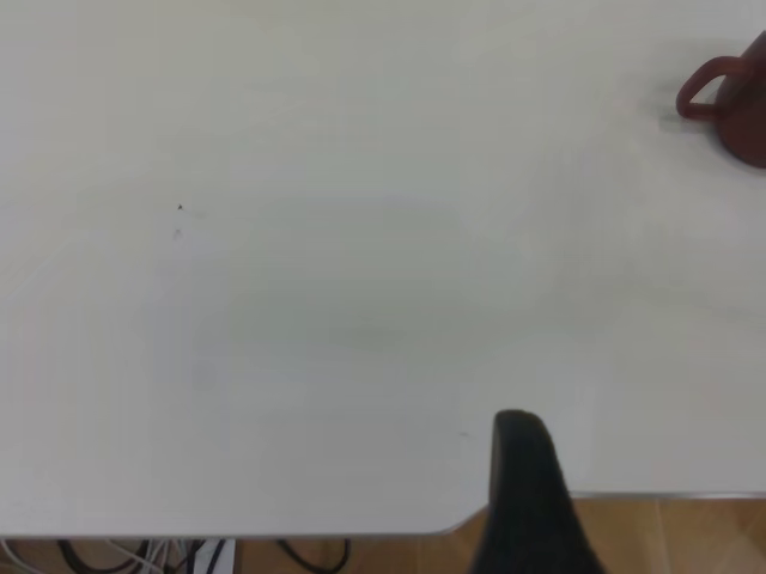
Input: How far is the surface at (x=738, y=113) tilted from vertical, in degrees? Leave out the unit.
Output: 1
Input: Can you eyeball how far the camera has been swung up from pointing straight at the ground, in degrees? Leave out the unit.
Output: 25
